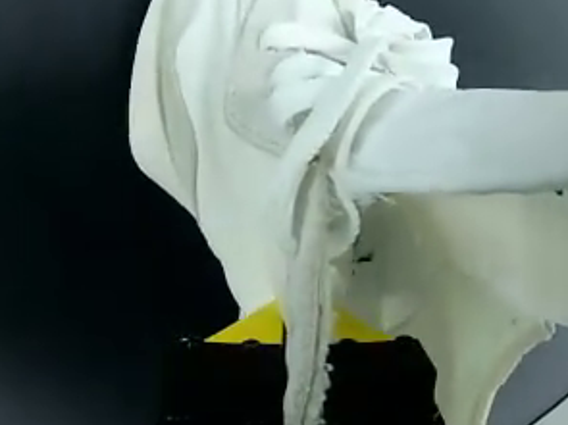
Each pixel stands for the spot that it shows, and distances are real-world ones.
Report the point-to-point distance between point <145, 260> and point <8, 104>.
10.2 centimeters
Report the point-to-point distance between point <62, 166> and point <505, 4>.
31.0 centimeters
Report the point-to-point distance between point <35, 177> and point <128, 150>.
4.9 centimeters
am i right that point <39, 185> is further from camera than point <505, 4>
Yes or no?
no
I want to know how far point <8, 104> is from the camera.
15.9 centimeters
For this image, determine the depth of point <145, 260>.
18.7 centimeters
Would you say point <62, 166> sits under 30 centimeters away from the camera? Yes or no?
yes
